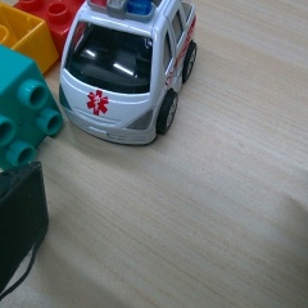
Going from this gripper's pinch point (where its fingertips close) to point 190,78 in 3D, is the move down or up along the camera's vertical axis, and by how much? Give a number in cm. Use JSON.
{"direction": "up", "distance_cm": 4.1}

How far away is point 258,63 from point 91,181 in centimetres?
9.3

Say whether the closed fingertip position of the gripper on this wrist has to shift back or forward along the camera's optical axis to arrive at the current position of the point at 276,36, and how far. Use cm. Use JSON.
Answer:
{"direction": "forward", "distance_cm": 2.7}

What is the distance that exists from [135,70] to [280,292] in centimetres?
8.5

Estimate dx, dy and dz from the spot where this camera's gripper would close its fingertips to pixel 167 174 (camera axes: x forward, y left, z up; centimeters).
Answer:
(-0.7, 0.4, -0.1)

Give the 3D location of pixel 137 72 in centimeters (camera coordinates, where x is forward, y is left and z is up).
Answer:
(9.3, 0.5, 2.7)

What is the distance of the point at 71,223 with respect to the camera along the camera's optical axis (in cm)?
9.7

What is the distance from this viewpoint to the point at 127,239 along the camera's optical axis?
9.4 centimetres

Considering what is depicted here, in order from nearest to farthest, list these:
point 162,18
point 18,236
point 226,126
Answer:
point 18,236, point 162,18, point 226,126

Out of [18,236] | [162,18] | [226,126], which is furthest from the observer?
[226,126]

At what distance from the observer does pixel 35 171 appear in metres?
0.076

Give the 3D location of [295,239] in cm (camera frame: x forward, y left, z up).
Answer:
(9.3, -4.8, -2.9)

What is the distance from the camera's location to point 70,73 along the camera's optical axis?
0.318 ft

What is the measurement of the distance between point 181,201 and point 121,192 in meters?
0.022

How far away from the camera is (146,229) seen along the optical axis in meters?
0.096

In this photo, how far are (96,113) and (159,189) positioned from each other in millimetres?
35

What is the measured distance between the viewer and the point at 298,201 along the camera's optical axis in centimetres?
10.0

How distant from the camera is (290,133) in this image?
4.43 inches

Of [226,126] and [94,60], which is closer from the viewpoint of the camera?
[94,60]

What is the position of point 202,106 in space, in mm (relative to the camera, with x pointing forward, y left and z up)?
(119, -21, 20)

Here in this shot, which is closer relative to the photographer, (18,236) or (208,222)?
(18,236)

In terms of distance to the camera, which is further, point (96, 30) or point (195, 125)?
point (195, 125)

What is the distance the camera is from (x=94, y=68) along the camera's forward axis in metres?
0.095

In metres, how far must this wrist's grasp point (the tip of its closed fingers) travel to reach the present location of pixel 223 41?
0.072

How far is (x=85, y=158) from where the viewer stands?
109 millimetres

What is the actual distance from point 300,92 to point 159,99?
0.068m
